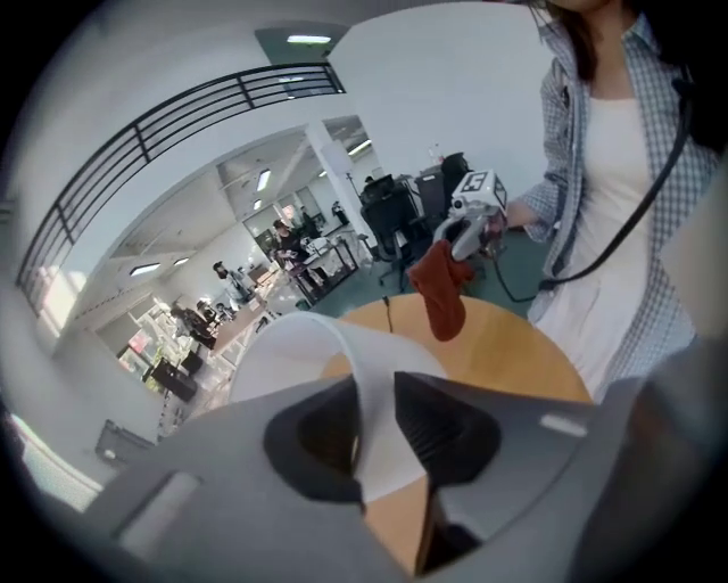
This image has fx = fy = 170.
Query: In three-dimensional space, how far apart are the spot at pixel (x=222, y=197) and the spot at pixel (x=332, y=167)? In meters, please. Format: JSON
Result: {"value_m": 2.55}
Query: What is the distance between the camera and the spot at pixel (x=526, y=277)? In meters, please. Format: JSON
Result: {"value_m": 1.32}
Query: The spot at pixel (x=332, y=167) farther than the spot at pixel (x=365, y=325) by? In meters, please. Format: JSON
Result: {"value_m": 1.10}
Query: What is the Euclidean distance between the spot at pixel (x=365, y=325) and the spot at pixel (x=473, y=374)? In meters, please. Format: JSON
Result: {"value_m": 0.41}
Query: Measure the straight-line distance from the spot at pixel (x=247, y=173) to the spot at pixel (x=526, y=277). In meters, please. Format: JSON
Result: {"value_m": 4.50}
